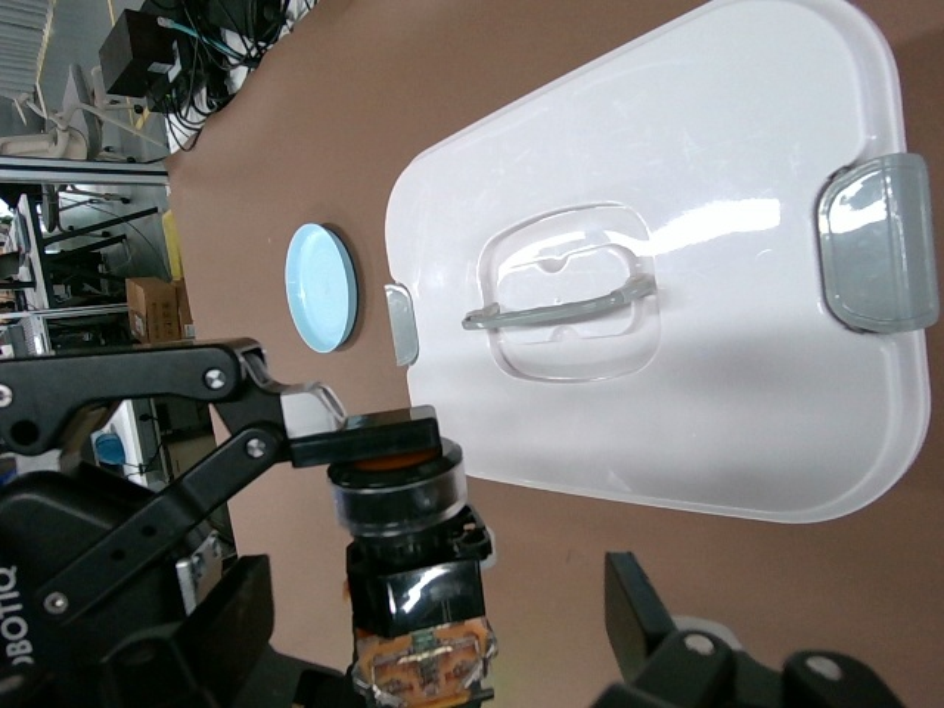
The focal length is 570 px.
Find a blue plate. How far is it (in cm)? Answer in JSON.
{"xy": [319, 269], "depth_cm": 81.2}
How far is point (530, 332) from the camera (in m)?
0.356
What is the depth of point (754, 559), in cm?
42.4
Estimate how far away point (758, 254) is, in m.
0.247
